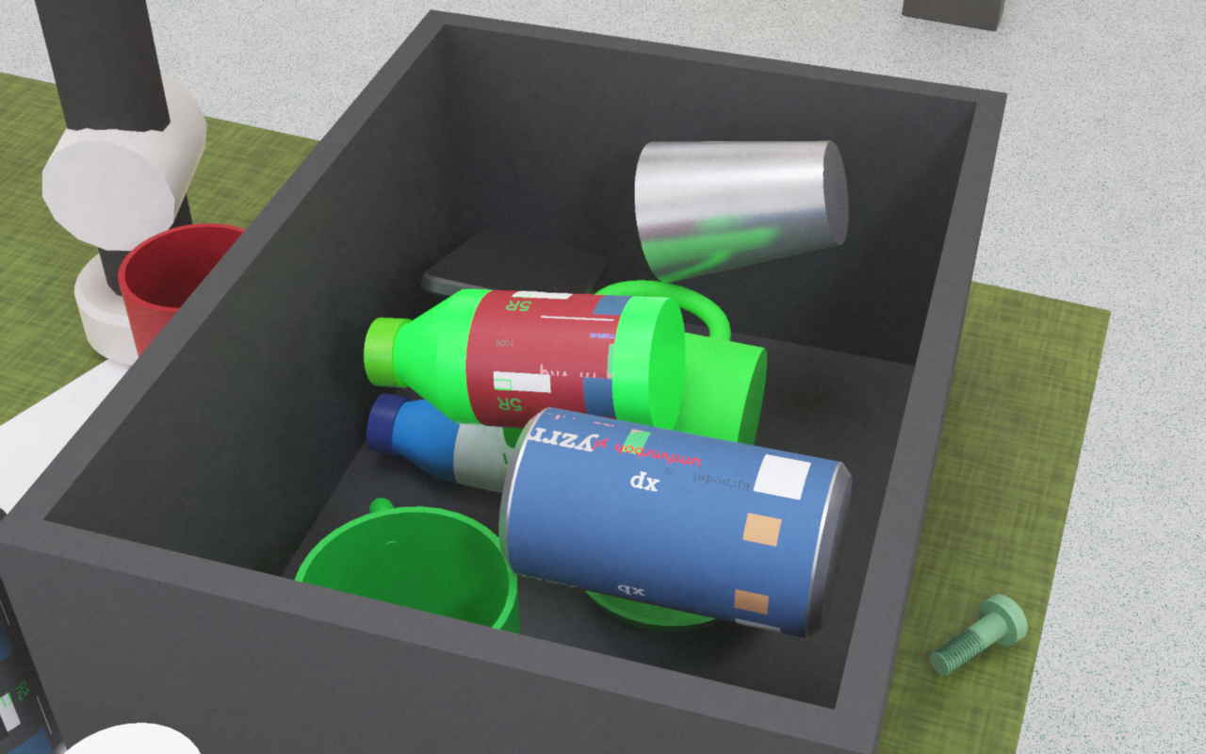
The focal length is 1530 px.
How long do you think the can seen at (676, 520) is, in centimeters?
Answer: around 12.5 cm
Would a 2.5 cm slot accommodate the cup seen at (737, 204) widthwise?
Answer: no
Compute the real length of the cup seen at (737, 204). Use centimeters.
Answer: around 10.0 cm
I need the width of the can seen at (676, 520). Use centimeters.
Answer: around 6.4 cm
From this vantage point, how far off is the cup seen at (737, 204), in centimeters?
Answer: around 70.0 cm
